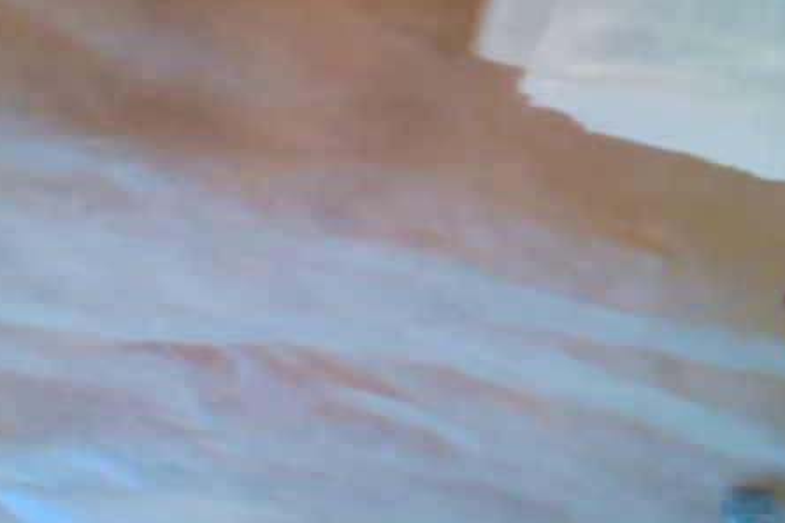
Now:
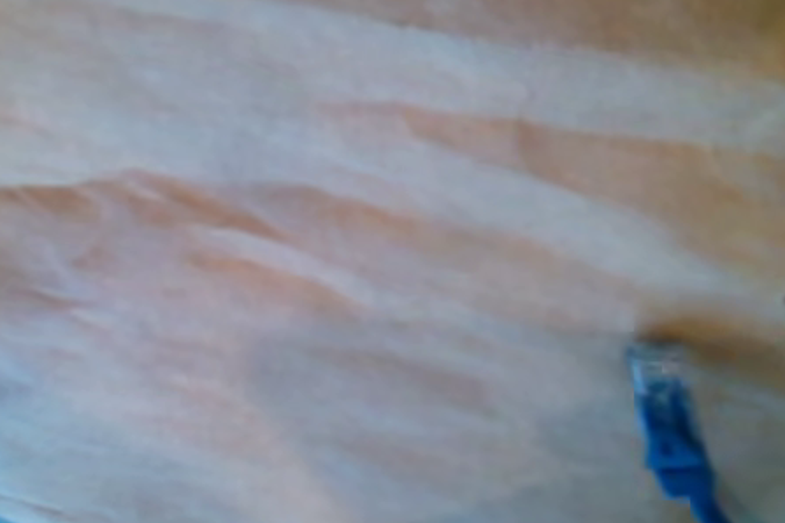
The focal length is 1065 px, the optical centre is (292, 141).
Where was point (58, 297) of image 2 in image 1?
[184, 426]
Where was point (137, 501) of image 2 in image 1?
out of view
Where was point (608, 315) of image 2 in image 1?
[701, 478]
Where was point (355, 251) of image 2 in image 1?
[478, 416]
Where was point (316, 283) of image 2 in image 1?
[436, 436]
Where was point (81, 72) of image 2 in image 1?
[248, 268]
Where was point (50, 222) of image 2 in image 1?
[189, 371]
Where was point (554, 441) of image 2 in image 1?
out of view
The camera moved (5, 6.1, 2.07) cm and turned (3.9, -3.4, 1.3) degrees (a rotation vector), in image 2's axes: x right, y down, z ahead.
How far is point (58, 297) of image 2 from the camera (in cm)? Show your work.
In image 1: (184, 426)
Lens distortion: small
Without the rotation = (184, 426) rotated by (-3.9, 3.4, -1.3) degrees = (253, 506)
Disparity in y = 506 - 297 = 209 px
Pixels from centre = 506 - 141 = 365 px
Depth = (focal length · move down - pixels from centre · move ahead) / disparity = (1065 · 6.1 - 365 · 2.07) / 209 = (6496.5 - 755.55) / 209 = 5740.95 / 209 = 27.5 cm
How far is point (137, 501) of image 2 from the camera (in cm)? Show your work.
In image 1: out of view, so can't triangulate
Depth by eye ≈ 33.0 cm
